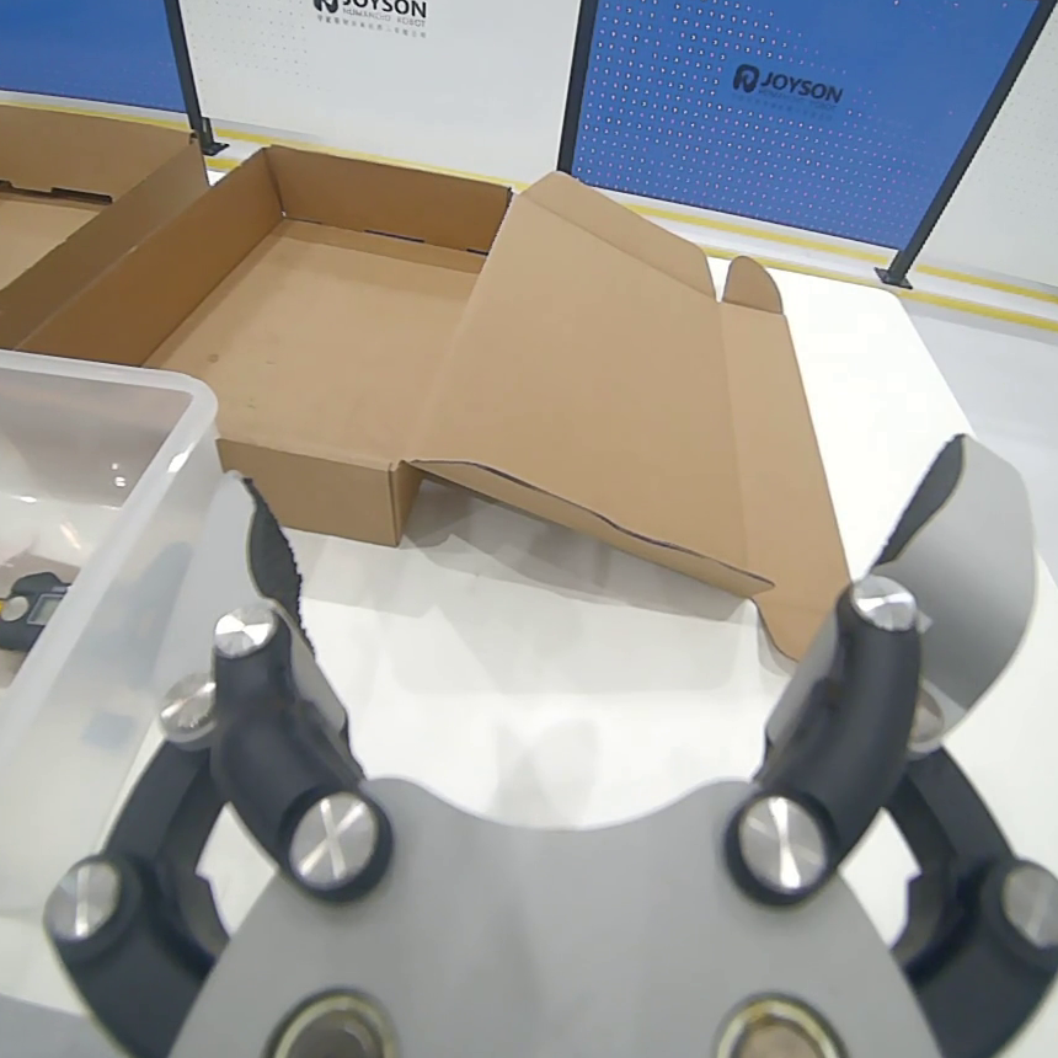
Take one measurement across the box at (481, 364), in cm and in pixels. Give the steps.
True size ≈ 47.9 cm
Opposite edges: (108, 268), (817, 452)
Size in pixels = √((817 − 108)² + (452 − 268)²) = 732 px
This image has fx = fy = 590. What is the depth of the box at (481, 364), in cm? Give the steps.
Depth = focal length × true size / size in pixels = 590 × 47.9 / 732 = 38.6 cm
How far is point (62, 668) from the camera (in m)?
0.172
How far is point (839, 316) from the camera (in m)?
0.561
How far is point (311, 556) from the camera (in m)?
0.309
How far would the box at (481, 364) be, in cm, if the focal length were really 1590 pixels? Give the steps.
Depth = focal length × true size / size in pixels = 1590 × 47.9 / 732 = 104.0 cm
